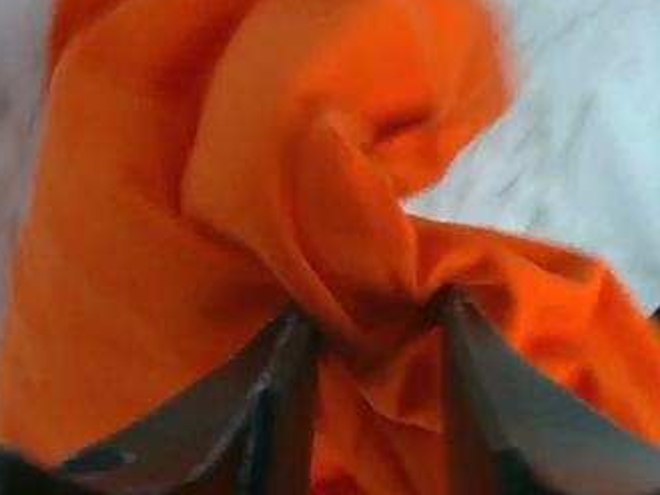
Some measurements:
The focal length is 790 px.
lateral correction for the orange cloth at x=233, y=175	left
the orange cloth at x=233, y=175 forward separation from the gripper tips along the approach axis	2.5 centimetres
